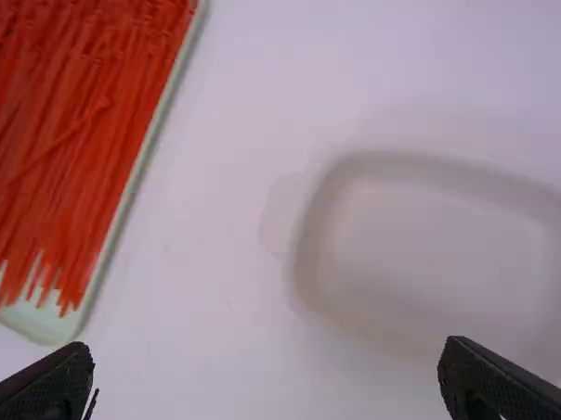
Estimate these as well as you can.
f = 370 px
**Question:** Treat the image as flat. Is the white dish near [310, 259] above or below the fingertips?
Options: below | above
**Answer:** above

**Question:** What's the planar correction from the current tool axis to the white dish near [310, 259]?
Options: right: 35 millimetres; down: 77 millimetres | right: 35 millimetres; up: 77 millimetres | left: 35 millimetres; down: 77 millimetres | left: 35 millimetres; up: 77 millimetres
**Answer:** right: 35 millimetres; down: 77 millimetres

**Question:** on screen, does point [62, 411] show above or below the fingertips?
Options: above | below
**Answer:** below

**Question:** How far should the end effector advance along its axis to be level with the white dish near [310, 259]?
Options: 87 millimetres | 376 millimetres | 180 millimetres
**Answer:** 180 millimetres

